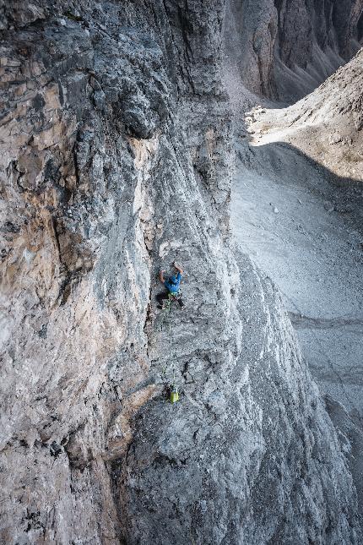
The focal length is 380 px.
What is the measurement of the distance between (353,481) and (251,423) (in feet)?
19.4

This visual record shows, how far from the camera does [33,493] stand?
192 inches

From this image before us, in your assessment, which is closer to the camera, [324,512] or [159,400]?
[159,400]

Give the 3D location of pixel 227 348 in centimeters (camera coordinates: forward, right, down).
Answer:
(804, 98, 163)

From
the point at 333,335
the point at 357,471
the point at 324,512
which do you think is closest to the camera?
the point at 324,512

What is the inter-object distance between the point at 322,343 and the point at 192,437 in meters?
12.4

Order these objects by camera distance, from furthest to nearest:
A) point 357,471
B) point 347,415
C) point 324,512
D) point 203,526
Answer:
point 347,415, point 357,471, point 324,512, point 203,526

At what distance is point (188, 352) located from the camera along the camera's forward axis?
7535 millimetres

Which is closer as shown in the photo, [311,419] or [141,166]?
[141,166]

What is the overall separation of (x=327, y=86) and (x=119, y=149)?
96.8 feet

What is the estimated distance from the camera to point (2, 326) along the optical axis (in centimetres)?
408

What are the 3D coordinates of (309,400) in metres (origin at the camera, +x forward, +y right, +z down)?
(11.34, 3.86, 3.87)

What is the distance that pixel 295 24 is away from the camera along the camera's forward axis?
44719 mm

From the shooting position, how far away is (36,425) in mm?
5039

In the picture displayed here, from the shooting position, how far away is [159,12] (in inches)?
311

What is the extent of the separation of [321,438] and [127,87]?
33.9ft

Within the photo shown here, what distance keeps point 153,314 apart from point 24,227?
3418 millimetres

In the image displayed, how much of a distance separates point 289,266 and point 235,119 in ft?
62.7

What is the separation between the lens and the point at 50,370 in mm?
4926

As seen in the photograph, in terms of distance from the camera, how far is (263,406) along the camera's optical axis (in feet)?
29.5

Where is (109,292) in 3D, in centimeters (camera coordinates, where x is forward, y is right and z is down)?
(578, -111, 31)

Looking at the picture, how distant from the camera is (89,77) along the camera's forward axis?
5.02m
